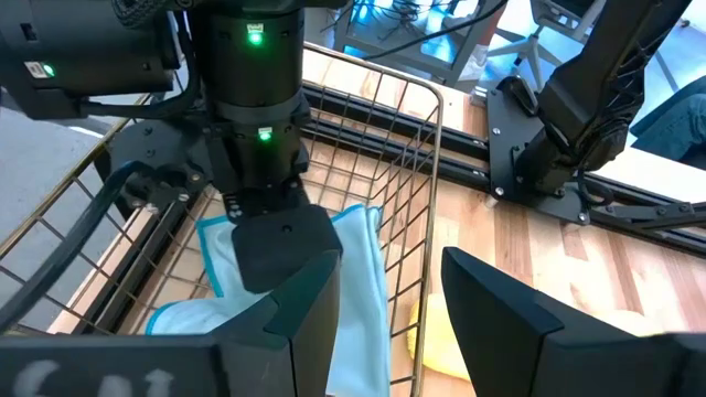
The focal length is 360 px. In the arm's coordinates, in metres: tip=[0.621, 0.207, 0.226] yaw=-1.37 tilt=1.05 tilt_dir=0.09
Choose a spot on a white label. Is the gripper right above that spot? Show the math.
White label: at (35, 67)
Where the gripper would land: below the image
Gap right in the image ≈ -0.141 m
Gap up in the image ≈ 0.077 m
Image right, in the arm's axes = (cos(yaw), sin(yaw)) = (cos(-1.37), sin(-1.37)) = (0.199, -0.980)
Image up, in the arm's axes = (-sin(yaw), cos(yaw)) = (0.980, 0.199)
Move = gap right × image right + gap up × image up = -0.141 × (0.199, -0.980) + 0.077 × (0.980, 0.199) = (0.047, 0.154) m
Target = tip + move = (0.621, 0.207) + (0.047, 0.154) = (0.668, 0.361) m
Distance to move = √(0.047² + 0.154²) = 0.161 m
Lined up (within 0.02 m)? 0.161 ≥ 0.02, so no
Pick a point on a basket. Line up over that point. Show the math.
Basket: at (136, 269)
Where the gripper would land: below the image
Gap right in the image ≈ -0.153 m
Gap up in the image ≈ 0.084 m
Image right, in the arm's axes = (cos(yaw), sin(yaw)) = (cos(-1.37), sin(-1.37)) = (0.199, -0.980)
Image up, in the arm's axes = (-sin(yaw), cos(yaw)) = (0.980, 0.199)
Move = gap right × image right + gap up × image up = -0.153 × (0.199, -0.980) + 0.084 × (0.980, 0.199) = (0.052, 0.167) m
Target = tip + move = (0.621, 0.207) + (0.052, 0.167) = (0.673, 0.374) m
Distance to move = √(0.052² + 0.167²) = 0.175 m
Lined up to begin with (within 0.02 m)? 0.175 ≥ 0.02, so no
